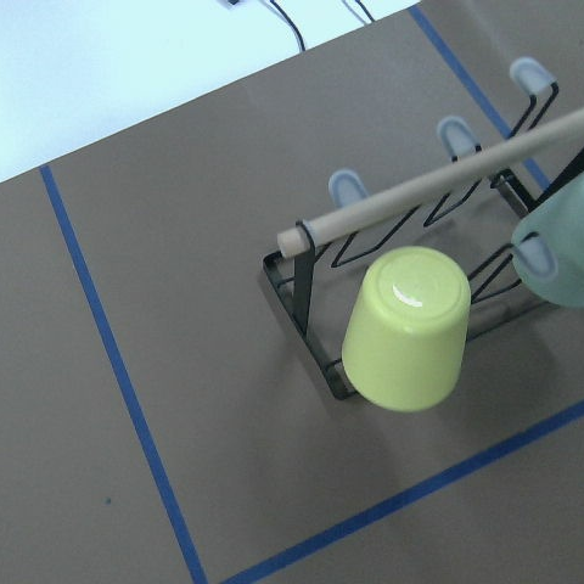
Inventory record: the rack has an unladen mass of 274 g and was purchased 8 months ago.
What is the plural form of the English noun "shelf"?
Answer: The plural form of "shelf" is "shelves".
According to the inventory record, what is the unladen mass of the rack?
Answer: 274 g
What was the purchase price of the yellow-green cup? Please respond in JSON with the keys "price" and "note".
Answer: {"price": null, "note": "The price cannot be determined from the photo."}
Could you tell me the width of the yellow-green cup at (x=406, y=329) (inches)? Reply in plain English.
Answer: roughly 2.6 in
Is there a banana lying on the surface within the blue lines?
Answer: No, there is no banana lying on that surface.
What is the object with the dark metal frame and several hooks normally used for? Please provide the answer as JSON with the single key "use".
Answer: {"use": "holding cups or mugs for drying or storage"}
